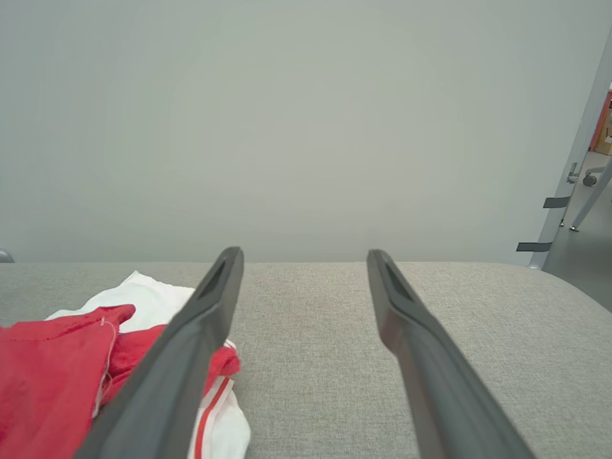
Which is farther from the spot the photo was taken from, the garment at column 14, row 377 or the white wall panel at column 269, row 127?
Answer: The white wall panel.
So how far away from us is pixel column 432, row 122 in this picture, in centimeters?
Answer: 52.4 centimeters.
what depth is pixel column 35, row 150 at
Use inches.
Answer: 22.4 inches.
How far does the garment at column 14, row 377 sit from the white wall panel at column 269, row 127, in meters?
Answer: 0.460 meters.
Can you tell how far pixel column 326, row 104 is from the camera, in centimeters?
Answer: 51.5 centimeters.
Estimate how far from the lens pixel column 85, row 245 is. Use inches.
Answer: 26.1 inches.
